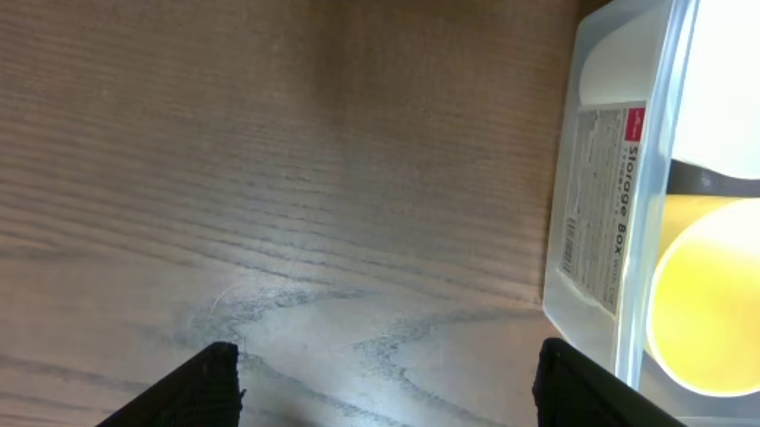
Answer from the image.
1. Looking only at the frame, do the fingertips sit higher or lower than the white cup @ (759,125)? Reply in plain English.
The fingertips are lower in the frame.
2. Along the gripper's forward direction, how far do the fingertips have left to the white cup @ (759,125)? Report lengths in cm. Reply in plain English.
The forward distance from the fingertips along the tool axis to the white cup @ (759,125) is 10.3cm.
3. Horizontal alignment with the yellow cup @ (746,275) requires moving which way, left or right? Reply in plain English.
In this image, the yellow cup @ (746,275) sits on the gripper's right.
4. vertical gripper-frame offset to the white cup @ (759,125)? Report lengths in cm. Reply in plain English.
The up/down offset of the white cup @ (759,125) from the tool axis, in the gripper frame, is 1.8cm up.
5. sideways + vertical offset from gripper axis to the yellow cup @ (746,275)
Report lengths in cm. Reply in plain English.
In the gripper frame, pointing the fingers straight at the yellow cup @ (746,275) calls for a shift of 16.1cm right and 4.8cm down.
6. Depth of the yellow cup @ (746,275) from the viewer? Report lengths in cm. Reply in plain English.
From the look of it, the yellow cup @ (746,275) is 20.4cm from the camera.
